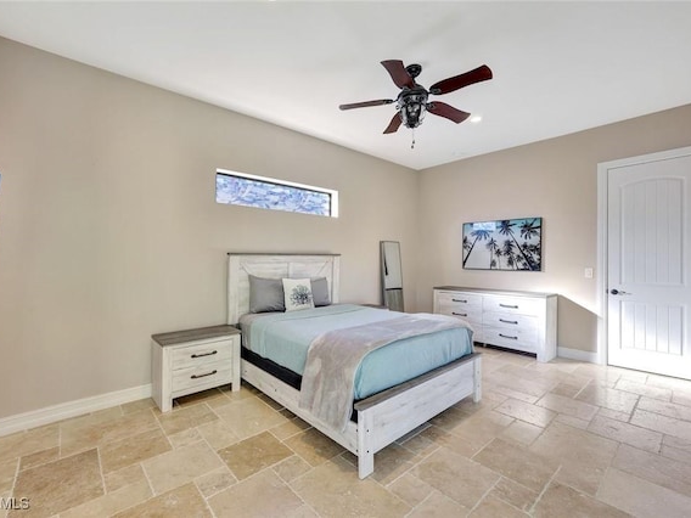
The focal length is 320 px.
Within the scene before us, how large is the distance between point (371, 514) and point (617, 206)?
14.3ft

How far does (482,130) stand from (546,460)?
3599 millimetres

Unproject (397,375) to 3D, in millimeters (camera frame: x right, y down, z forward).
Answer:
(357, 813, 2251)

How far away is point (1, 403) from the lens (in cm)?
229

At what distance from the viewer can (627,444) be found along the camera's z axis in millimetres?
2341

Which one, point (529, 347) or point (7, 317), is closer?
point (7, 317)

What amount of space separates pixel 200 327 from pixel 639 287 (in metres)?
4.94

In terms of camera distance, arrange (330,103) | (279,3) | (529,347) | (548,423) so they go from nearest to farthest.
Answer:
(279,3) < (548,423) < (330,103) < (529,347)

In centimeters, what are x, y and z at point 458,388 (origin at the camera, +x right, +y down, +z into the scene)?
(94, 108, 271)

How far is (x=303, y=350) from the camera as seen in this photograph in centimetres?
244

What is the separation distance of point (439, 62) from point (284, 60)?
1291mm

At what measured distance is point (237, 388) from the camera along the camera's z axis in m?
3.11

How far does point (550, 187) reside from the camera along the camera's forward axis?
4.48m

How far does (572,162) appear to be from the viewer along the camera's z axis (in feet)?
14.1

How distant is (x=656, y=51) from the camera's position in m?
2.59

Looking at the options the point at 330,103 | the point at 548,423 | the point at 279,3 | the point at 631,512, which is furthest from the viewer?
the point at 330,103

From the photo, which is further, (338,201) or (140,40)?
(338,201)

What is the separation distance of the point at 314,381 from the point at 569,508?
5.15 feet

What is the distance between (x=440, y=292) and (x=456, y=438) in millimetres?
2970

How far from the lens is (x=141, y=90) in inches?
116

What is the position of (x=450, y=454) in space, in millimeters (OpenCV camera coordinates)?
(707, 1321, 2190)

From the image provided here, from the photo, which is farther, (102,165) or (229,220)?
(229,220)

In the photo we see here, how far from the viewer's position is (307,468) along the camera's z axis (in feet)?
6.58
